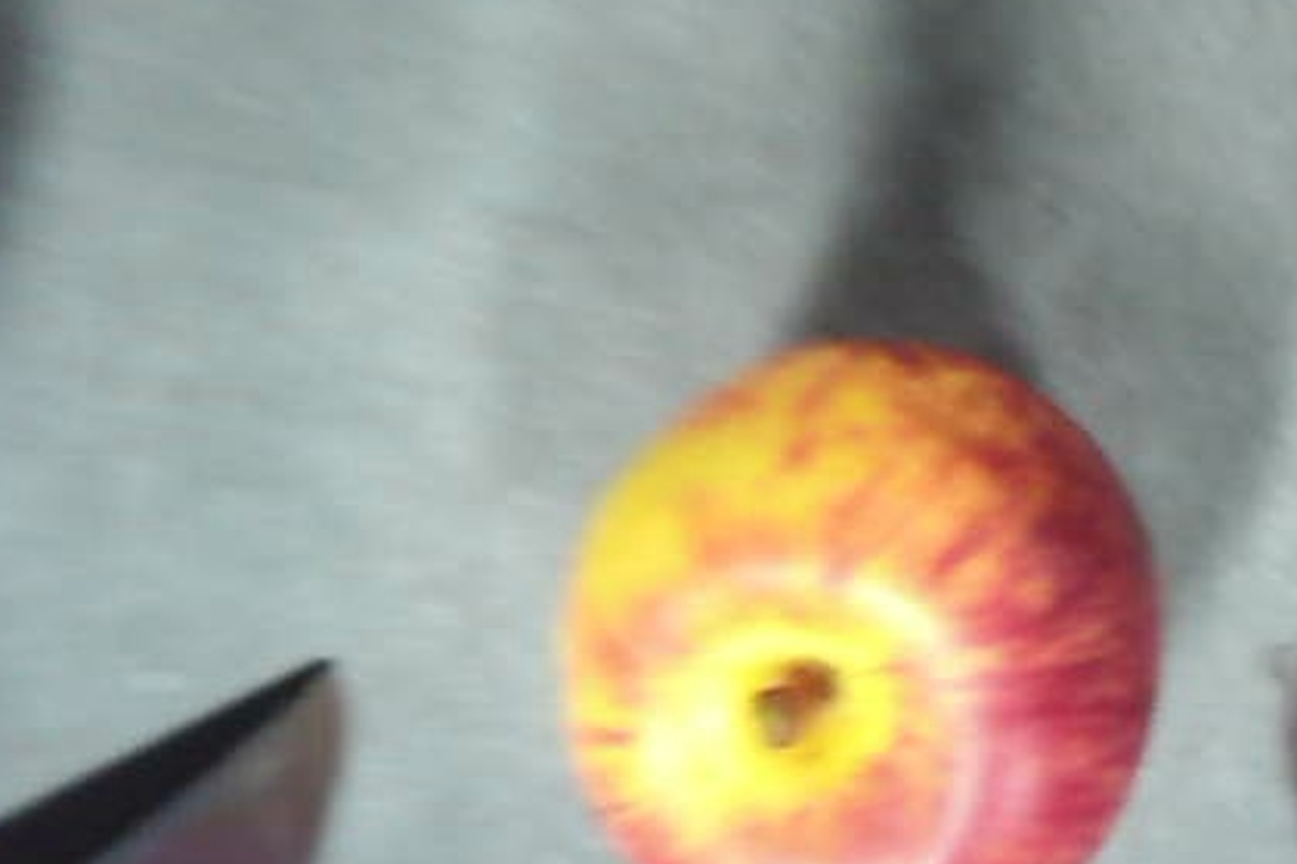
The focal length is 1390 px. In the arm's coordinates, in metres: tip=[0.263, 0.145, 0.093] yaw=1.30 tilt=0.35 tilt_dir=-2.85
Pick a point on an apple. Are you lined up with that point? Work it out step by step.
Apple: at (862, 617)
Where the gripper would land: (849, 665)
Error right in the image ≈ 0.001 m
Error up in the image ≈ 0.005 m
Image right, in the arm's axes = (cos(yaw), sin(yaw)) = (cos(1.30), sin(1.30)) = (0.267, 0.964)
Image up, in the arm's axes = (-sin(yaw), cos(yaw)) = (-0.964, 0.267)
Move = error right × image right + error up × image up = 0.001 × (0.267, 0.964) + 0.005 × (-0.964, 0.267) = (-0.005, 0.002) m
Target = tip + move = (0.263, 0.145) + (-0.005, 0.002) = (0.258, 0.147) m
Distance to move = √((-0.005)² + 0.002²) = 0.005 m
Lined up (within 0.02 m)? 0.005 < 0.02, so yes
